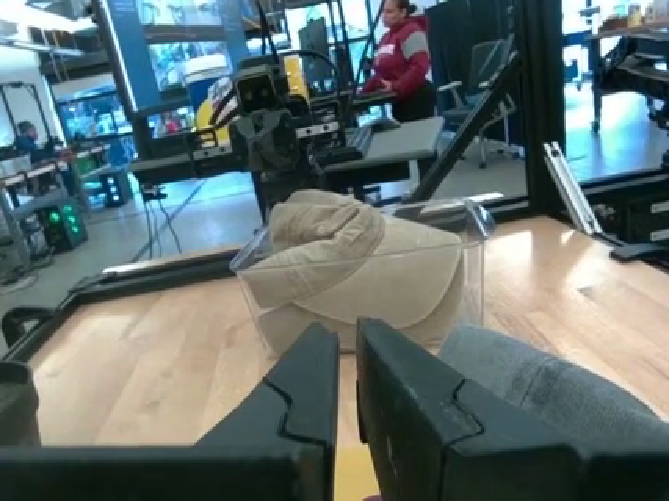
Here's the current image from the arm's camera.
> Quick sanity check: is the beige hat @ (x=361, y=263) closer than 190mm to the end effector tips? (yes/no)
No.
